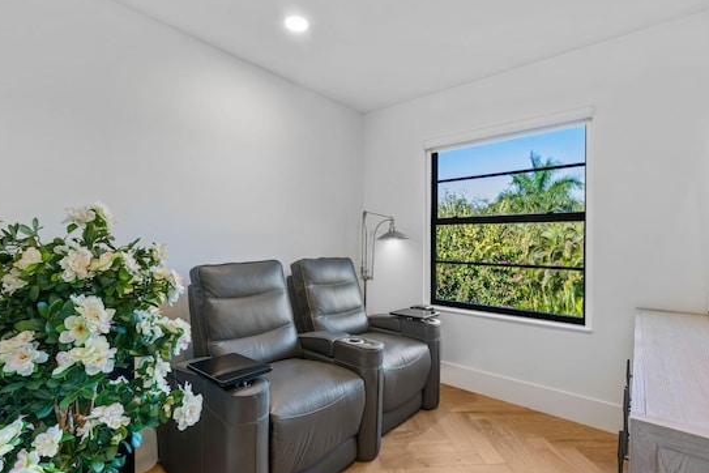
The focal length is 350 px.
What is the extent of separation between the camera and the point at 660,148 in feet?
6.95

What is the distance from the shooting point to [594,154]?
2348mm

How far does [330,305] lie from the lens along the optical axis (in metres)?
2.64

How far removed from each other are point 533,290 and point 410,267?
1027 millimetres

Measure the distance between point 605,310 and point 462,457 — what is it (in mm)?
1323

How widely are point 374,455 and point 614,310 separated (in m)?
1.77

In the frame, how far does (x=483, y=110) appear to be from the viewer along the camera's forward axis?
111 inches

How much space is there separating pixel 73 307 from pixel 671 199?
9.33 feet

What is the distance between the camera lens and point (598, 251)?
7.64ft

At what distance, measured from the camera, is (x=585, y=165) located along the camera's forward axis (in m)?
2.46

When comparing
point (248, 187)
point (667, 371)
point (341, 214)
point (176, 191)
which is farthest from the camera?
point (341, 214)

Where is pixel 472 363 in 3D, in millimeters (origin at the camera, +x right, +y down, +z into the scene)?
(961, 1041, 2867)

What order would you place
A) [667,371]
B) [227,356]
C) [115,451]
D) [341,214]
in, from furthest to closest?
[341,214], [227,356], [667,371], [115,451]

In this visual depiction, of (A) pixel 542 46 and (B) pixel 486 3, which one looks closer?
(B) pixel 486 3

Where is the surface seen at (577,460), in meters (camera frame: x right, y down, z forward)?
(1.26, 1.26, 1.96)

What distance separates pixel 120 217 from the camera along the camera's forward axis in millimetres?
1982

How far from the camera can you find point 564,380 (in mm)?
2442

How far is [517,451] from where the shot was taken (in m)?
2.06

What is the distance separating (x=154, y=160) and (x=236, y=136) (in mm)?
602

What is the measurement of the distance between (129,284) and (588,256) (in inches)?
104

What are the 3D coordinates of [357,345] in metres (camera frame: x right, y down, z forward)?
(0.02, 0.62, 1.99)

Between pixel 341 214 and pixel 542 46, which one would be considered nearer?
pixel 542 46

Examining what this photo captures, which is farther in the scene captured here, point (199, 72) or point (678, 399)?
point (199, 72)
